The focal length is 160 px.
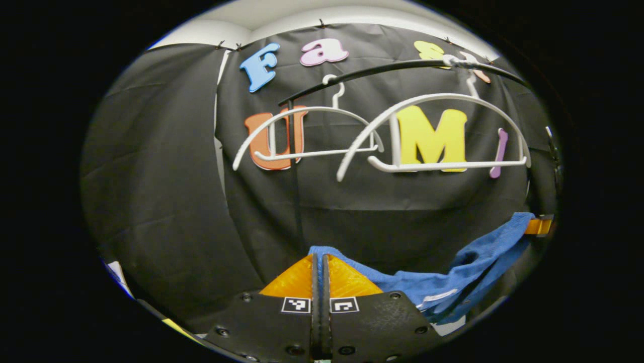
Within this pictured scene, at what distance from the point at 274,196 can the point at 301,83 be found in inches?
22.52

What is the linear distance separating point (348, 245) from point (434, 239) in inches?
15.94

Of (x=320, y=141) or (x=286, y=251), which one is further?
(x=286, y=251)

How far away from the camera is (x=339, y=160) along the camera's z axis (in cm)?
57.6

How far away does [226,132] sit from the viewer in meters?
0.648

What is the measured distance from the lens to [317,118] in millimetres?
567

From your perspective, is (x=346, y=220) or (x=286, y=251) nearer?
(x=346, y=220)

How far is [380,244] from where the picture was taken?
24.07 inches

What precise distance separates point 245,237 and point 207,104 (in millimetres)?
829

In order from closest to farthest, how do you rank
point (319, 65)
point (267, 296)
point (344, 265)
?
point (267, 296), point (344, 265), point (319, 65)

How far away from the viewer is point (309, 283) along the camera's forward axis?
0.285 ft

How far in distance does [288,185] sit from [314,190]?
0.125 m

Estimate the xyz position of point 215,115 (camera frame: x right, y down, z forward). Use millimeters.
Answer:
(-553, -403, 625)

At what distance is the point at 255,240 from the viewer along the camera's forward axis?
30.44 inches

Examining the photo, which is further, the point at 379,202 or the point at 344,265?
the point at 379,202

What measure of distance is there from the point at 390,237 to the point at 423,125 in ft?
1.682

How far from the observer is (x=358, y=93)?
0.507 metres

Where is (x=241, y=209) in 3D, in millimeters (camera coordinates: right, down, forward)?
(-424, 148, 759)

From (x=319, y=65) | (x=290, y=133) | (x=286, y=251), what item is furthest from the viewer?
(x=286, y=251)

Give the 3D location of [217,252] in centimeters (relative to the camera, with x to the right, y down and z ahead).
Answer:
(-53.6, 39.4, 62.8)

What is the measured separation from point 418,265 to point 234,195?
1037 millimetres

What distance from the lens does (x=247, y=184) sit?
70.2cm

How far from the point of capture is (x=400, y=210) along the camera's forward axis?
21.86 inches
